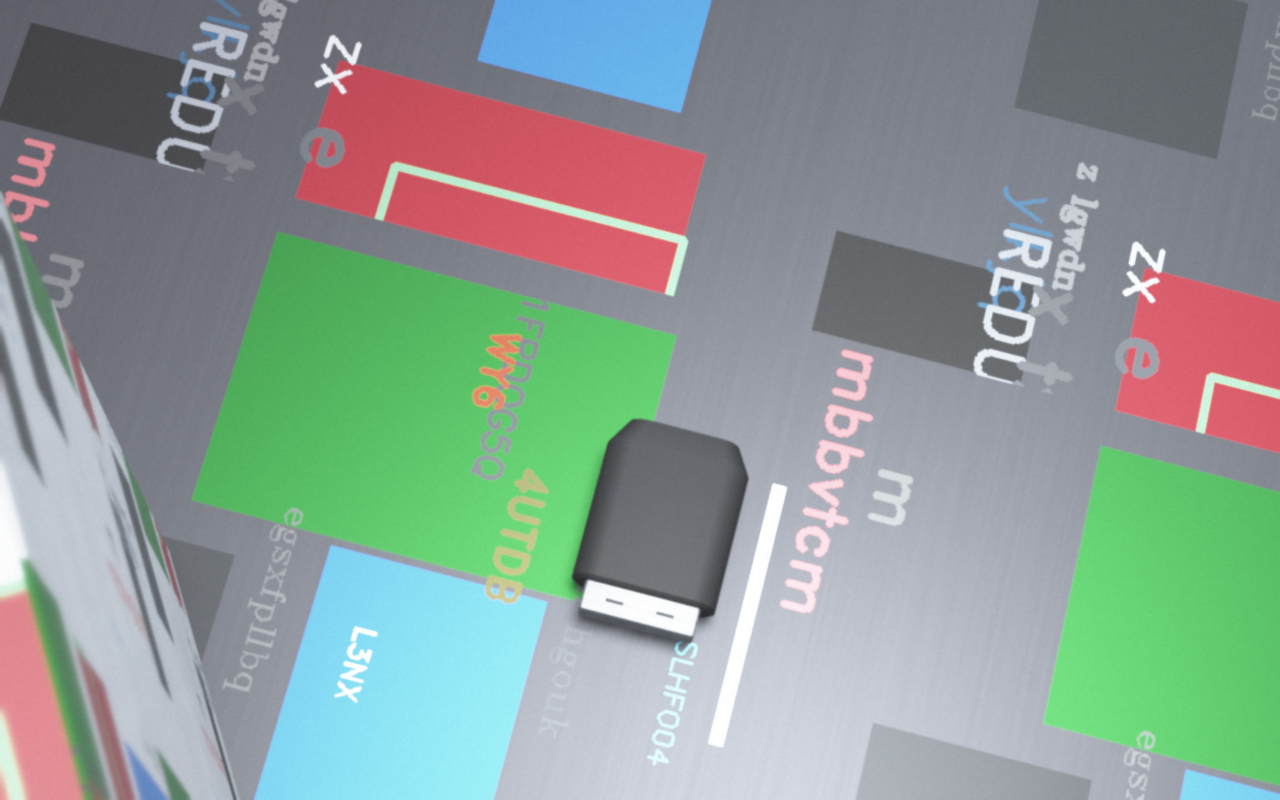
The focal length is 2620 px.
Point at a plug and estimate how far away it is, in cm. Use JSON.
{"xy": [660, 529], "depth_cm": 55.4}
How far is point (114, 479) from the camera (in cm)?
43.5
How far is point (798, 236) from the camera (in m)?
0.590
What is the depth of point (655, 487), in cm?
55.7
